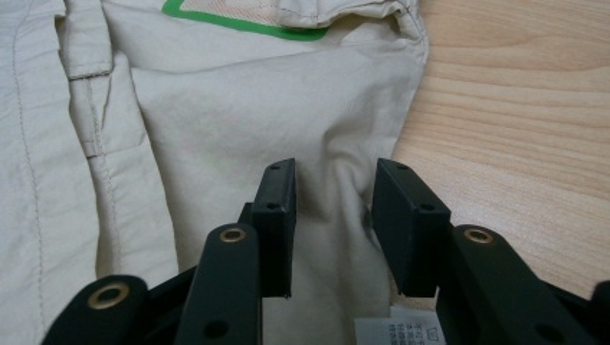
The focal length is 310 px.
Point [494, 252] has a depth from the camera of 6.0 cm.
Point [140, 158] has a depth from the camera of 10.1 cm.
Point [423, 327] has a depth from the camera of 8.7 cm.
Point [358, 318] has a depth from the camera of 8.3 cm.
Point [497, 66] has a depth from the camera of 14.3 cm.
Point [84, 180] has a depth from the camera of 9.6 cm.
